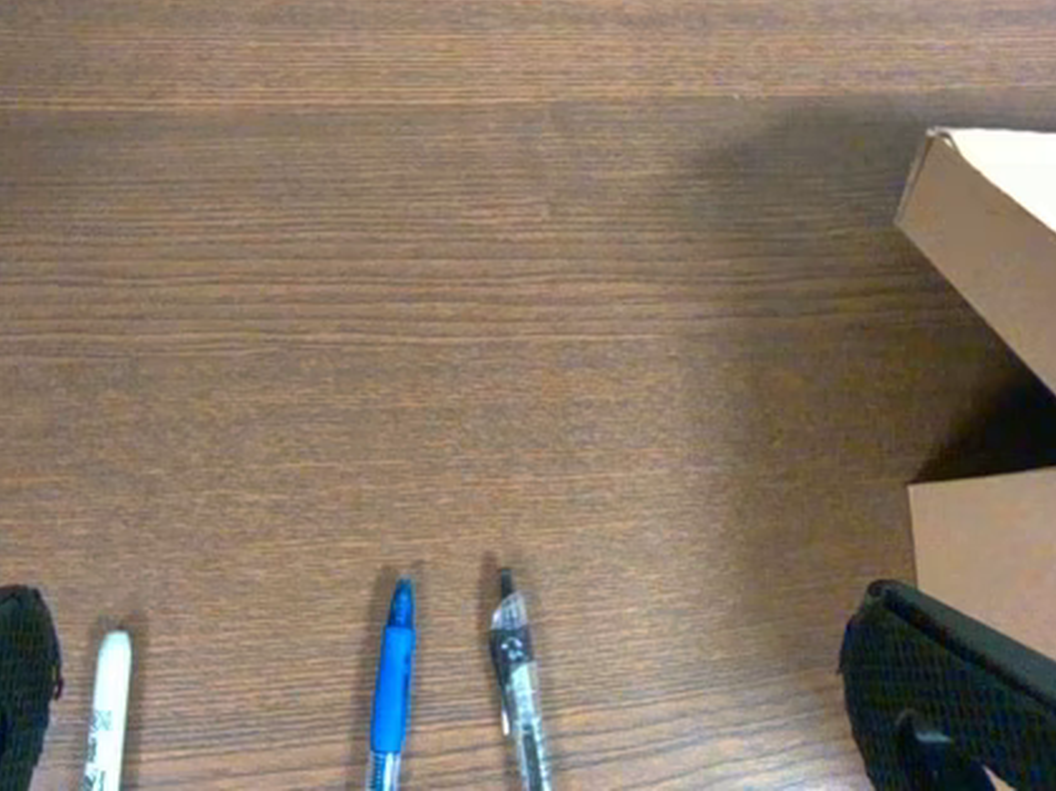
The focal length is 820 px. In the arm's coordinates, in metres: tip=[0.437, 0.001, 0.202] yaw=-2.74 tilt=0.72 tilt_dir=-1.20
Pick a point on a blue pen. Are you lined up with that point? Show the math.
Blue pen: at (391, 704)
Going straight down, the gripper lands at: (441, 582)
Error right in the picture ≈ -0.016 m
Error up in the picture ≈ -0.040 m
Picture right, in the arm's axes = (cos(yaw), sin(yaw)) = (cos(-2.74), sin(-2.74)) = (-0.920, -0.391)
Picture up, in the arm's axes = (-sin(yaw), cos(yaw)) = (0.391, -0.920)
Move = error right * picture right + error up * picture up = -0.016 * (-0.920, -0.391) + (-0.040) * (0.391, -0.920) = (-0.001, 0.043) m
New position = tip + move = (0.437, 0.001) + (-0.001, 0.043) = (0.436, 0.044) m
Distance to move = sqrt((-0.001)^2 + 0.043^2) = 0.043 m
Lined up (within 0.02 m)? 0.043 >= 0.02, so no
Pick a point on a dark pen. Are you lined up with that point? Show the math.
Dark pen: at (507, 625)
Going straight down, the gripper lands at: (441, 582)
Error right in the picture ≈ 0.024 m
Error up in the picture ≈ -0.015 m
Picture right, in the arm's axes = (cos(yaw), sin(yaw)) = (cos(-2.74), sin(-2.74)) = (-0.920, -0.391)
Picture up, in the arm's axes = (-sin(yaw), cos(yaw)) = (0.391, -0.920)
Move = error right * picture right + error up * picture up = 0.024 * (-0.920, -0.391) + (-0.015) * (0.391, -0.920) = (-0.028, 0.004) m
New position = tip + move = (0.437, 0.001) + (-0.028, 0.004) = (0.409, 0.005) m
Distance to move = sqrt((-0.028)^2 + 0.004^2) = 0.028 m
Lined up (within 0.02 m)? 0.028 >= 0.02, so no
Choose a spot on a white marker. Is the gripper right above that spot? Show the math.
White marker: at (104, 741)
Going straight down, the gripper lands at: (441, 582)
Error right in the picture ≈ -0.113 m
Error up in the picture ≈ -0.053 m
Picture right, in the arm's axes = (cos(yaw), sin(yaw)) = (cos(-2.74), sin(-2.74)) = (-0.920, -0.391)
Picture up, in the arm's axes = (-sin(yaw), cos(yaw)) = (0.391, -0.920)
Move = error right * picture right + error up * picture up = -0.113 * (-0.920, -0.391) + (-0.053) * (0.391, -0.920) = (0.083, 0.093) m
New position = tip + move = (0.437, 0.001) + (0.083, 0.093) = (0.520, 0.094) m
Distance to move = sqrt(0.083^2 + 0.093^2) = 0.125 m
Lined up (within 0.02 m)? 0.125 >= 0.02, so no
